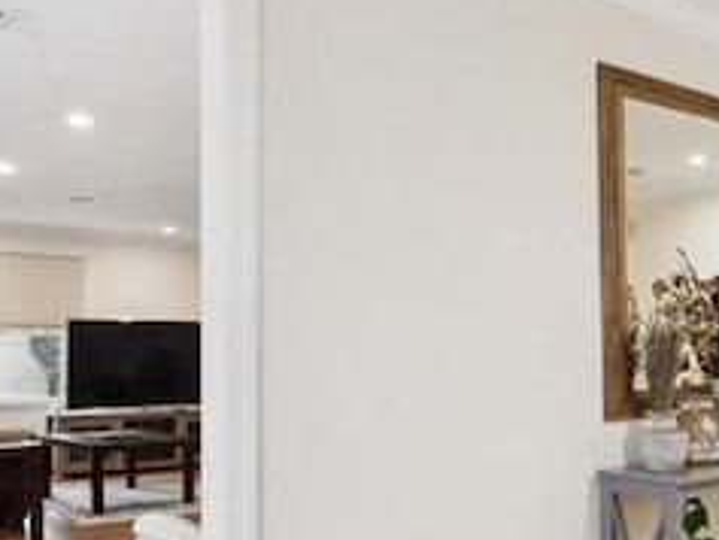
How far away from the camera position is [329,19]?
2.44 meters

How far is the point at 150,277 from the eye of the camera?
10.1 m

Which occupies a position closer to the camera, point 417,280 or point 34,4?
point 417,280

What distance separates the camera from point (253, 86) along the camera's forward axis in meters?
2.26

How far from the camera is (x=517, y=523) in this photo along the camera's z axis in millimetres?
2638

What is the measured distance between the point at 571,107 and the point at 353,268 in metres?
1.03

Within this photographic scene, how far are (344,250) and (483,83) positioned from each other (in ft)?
2.40

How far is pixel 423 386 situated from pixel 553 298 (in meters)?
0.60

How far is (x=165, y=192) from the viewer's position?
25.4 feet

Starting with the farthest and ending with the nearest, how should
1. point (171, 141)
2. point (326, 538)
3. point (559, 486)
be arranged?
point (171, 141)
point (559, 486)
point (326, 538)

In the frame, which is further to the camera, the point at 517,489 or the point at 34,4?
the point at 34,4

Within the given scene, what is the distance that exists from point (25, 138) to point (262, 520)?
14.6ft

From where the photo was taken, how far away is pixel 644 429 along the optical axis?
2.91 m

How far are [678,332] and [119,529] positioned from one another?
5.01 m

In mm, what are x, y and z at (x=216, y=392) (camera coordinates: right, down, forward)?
(-323, 299, 2189)

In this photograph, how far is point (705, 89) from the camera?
11.1 feet

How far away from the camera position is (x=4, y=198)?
8161mm

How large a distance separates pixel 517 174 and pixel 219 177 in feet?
3.18

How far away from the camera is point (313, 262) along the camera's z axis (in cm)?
233

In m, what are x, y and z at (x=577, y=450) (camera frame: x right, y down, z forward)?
(0.72, 0.59, 2.83)

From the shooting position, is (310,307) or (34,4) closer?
(310,307)

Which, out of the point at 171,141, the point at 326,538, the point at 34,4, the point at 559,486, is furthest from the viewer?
the point at 171,141

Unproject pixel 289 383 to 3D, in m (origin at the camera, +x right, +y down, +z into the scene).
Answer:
(-0.16, 0.29, 2.25)
